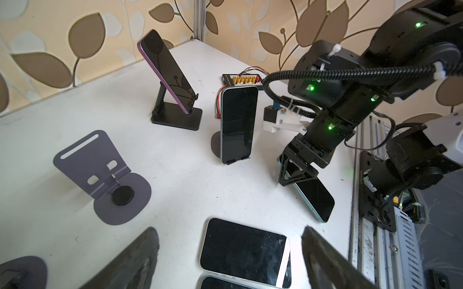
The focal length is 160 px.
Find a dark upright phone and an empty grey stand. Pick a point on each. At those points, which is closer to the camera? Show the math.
Dark upright phone: at (238, 125), depth ≈ 30.8 cm
Empty grey stand: at (100, 170), depth ≈ 22.9 cm
Comparison: 22.9 < 30.8
Closer: empty grey stand
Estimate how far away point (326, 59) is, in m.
0.193
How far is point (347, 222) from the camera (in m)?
0.329
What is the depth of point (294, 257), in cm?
27.5
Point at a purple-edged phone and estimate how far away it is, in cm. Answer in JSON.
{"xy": [167, 75], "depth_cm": 31.0}
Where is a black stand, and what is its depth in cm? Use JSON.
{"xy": [180, 120], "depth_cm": 40.1}
